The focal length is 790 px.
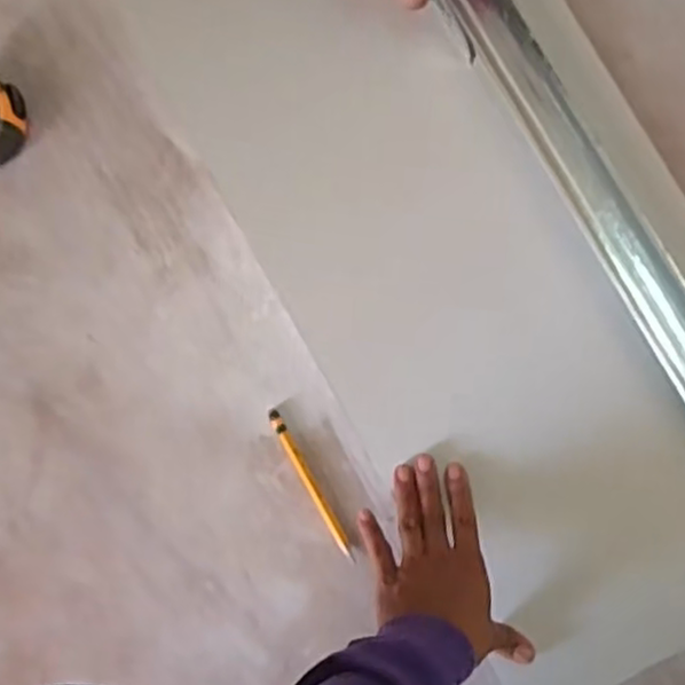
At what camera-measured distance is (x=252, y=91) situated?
28.37 inches

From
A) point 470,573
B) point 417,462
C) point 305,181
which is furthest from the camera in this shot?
point 305,181

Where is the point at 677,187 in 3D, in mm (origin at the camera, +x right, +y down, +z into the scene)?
(264, -120, 630)

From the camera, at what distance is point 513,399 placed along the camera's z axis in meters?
0.63

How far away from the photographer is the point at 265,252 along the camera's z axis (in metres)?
0.70

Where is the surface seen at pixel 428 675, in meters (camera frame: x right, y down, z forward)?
(0.052, 0.203, 0.458)

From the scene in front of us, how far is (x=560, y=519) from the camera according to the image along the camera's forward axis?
608 mm

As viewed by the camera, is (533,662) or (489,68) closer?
(533,662)

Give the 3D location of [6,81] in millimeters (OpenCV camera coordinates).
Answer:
(-283, -215, 761)

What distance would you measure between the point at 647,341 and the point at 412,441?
0.20m

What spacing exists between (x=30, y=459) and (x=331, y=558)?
10.95 inches

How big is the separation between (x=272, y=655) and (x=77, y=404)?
27.4cm

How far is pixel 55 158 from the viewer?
29.57 inches

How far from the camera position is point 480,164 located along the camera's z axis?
2.175 ft

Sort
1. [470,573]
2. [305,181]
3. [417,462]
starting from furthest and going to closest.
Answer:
[305,181], [417,462], [470,573]

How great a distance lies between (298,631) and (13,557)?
0.837 ft

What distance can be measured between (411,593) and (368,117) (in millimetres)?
388

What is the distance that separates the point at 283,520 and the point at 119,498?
5.76 inches

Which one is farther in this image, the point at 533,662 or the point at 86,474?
the point at 86,474

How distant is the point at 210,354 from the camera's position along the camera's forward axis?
69.8cm

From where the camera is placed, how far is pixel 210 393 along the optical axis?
2.272 feet

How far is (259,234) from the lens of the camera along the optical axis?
70.0 cm

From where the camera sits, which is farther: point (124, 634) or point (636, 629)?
point (124, 634)
